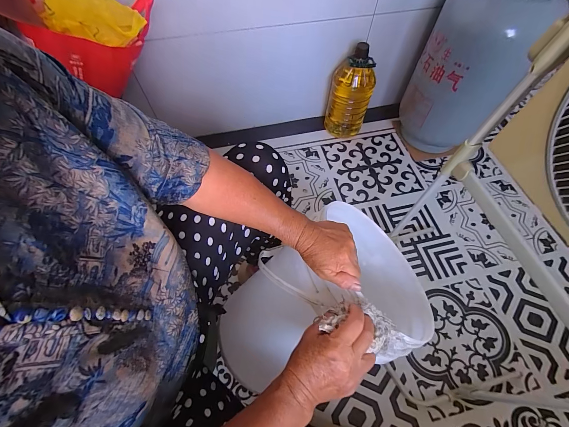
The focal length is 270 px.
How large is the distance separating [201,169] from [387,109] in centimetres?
116.4

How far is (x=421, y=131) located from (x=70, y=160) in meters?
1.108

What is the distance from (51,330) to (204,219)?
305 millimetres

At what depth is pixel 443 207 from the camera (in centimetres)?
100.0

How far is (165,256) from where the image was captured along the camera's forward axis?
325mm

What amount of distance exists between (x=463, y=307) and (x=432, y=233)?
24.9cm

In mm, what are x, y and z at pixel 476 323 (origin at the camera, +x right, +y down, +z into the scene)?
(574, 329, 803)

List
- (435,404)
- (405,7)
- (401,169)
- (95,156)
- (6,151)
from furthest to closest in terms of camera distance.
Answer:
(401,169) > (405,7) > (435,404) > (95,156) > (6,151)

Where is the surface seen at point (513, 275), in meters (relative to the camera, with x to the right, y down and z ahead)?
(0.742, 0.199, 0.871)

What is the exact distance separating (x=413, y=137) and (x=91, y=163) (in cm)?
114.1

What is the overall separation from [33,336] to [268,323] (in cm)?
39.1

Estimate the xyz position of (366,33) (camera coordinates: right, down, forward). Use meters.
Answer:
(0.284, -0.622, 0.929)

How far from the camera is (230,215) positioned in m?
0.385

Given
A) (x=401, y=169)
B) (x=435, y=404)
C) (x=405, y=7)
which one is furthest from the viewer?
(x=401, y=169)

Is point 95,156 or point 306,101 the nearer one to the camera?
point 95,156

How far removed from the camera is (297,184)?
104.7cm

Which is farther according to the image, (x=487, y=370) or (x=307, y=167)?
(x=307, y=167)

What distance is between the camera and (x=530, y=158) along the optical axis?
70.0 centimetres

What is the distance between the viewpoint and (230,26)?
82.6 cm

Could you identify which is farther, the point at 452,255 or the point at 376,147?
the point at 376,147

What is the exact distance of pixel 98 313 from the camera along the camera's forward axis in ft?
0.752

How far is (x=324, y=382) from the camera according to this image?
322 millimetres

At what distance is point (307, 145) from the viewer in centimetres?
114.2
